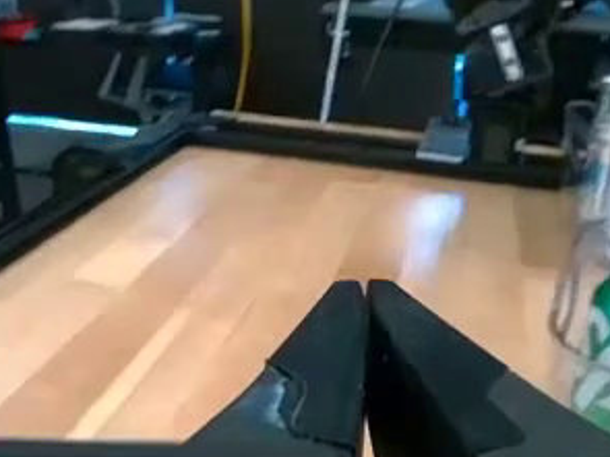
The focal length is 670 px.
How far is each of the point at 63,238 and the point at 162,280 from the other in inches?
4.47

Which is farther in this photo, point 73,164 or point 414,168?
point 414,168

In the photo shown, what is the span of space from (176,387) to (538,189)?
0.483 m

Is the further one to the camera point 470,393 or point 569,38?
point 569,38

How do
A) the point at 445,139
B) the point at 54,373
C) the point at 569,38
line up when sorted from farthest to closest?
the point at 569,38 > the point at 445,139 > the point at 54,373

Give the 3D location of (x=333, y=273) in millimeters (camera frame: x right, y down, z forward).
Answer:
(22, 35, 523)

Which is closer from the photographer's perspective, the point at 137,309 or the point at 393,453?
the point at 393,453

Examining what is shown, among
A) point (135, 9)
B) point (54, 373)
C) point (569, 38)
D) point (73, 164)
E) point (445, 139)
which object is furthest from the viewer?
point (135, 9)

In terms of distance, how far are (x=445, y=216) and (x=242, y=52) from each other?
2.429 m

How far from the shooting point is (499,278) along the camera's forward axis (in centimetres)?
53.0

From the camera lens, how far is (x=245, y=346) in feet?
1.405

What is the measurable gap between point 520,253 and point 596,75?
52.6 cm

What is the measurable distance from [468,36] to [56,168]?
423mm

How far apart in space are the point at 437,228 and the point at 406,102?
1.746 feet

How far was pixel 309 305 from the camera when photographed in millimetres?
478

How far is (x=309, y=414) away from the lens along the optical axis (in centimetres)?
6.4

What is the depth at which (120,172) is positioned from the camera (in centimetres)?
66.7

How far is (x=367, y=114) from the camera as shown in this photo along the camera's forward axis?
111.5cm

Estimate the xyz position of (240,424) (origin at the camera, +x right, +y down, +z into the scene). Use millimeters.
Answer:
(-6, 18, 63)

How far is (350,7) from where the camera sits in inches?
41.81

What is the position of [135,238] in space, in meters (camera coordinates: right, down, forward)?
(-0.143, 0.008, 0.560)

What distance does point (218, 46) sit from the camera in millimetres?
2325

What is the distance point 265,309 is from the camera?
1.539 ft
